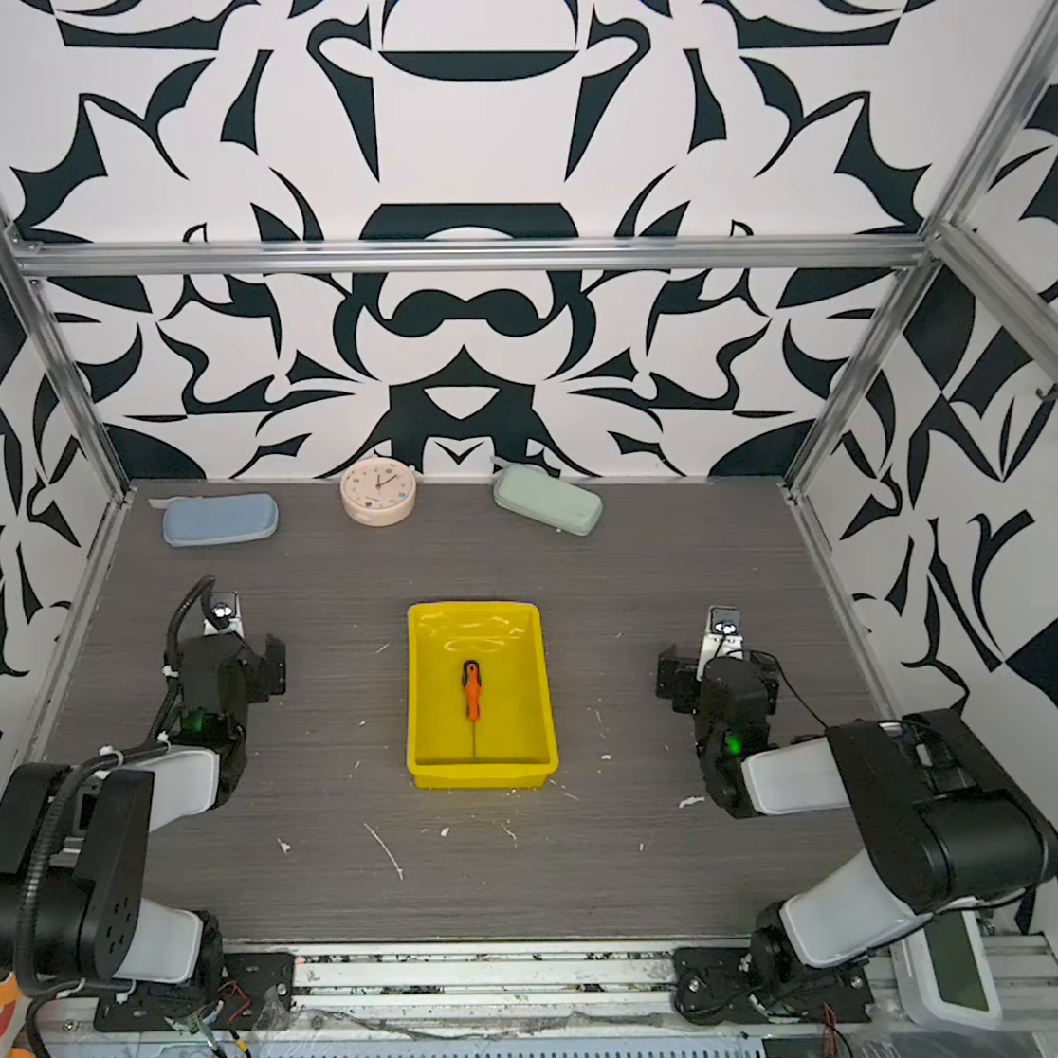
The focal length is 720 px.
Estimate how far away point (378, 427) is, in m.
1.196
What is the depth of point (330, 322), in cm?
105.5
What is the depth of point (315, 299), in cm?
102.2
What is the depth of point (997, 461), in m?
0.844
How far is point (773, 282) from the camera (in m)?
1.004
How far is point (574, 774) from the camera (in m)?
0.910
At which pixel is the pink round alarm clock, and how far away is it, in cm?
(376, 492), 118.4 cm
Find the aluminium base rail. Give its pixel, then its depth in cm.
(1033, 988), 76.6 cm
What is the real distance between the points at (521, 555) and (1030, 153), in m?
0.779
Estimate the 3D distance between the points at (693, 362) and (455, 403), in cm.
37.3
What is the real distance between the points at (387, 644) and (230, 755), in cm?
35.3
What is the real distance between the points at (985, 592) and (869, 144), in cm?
55.9
